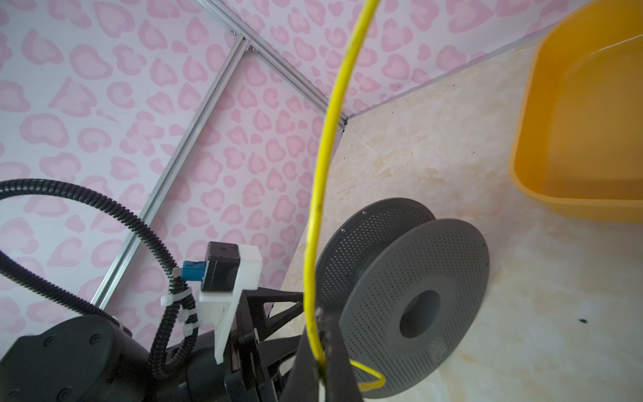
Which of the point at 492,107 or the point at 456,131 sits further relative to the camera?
the point at 456,131

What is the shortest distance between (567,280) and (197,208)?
730mm

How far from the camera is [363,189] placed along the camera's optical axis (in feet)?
1.839

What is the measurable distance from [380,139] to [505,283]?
1.331 feet

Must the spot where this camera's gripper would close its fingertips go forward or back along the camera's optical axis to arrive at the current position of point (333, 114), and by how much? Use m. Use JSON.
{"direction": "back", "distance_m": 0.035}

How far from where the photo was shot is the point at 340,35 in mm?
558

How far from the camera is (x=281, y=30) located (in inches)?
24.26

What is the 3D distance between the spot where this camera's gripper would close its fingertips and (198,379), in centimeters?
16.9

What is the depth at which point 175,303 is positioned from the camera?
0.568 feet

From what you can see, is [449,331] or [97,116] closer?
[449,331]

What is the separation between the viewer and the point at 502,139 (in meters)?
0.341

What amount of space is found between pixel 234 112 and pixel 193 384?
645 millimetres

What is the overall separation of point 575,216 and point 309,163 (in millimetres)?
666

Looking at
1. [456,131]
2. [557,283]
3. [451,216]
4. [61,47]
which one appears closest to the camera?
[557,283]

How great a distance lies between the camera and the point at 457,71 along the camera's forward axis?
0.485 metres

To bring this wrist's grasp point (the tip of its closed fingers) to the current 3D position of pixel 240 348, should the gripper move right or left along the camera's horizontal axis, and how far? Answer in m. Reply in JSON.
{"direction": "left", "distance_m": 0.070}

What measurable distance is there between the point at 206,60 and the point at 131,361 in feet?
2.286

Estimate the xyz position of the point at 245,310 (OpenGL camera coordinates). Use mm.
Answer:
(-76, -103, -231)

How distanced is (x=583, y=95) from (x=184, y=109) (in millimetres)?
779

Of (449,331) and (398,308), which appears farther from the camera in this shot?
(449,331)

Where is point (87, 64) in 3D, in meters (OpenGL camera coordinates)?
(-0.532, 0.296, -0.515)

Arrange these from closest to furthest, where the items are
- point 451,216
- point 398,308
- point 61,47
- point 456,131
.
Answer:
1. point 398,308
2. point 451,216
3. point 456,131
4. point 61,47

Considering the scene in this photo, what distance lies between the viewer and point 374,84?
0.645 m

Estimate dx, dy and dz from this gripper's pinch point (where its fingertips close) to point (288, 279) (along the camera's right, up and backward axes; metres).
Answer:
(-0.091, -0.161, -0.566)

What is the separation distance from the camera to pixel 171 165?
0.572 metres

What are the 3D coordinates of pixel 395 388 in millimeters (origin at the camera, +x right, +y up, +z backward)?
(81, -186, -241)

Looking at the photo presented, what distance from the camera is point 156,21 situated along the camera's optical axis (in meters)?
0.571
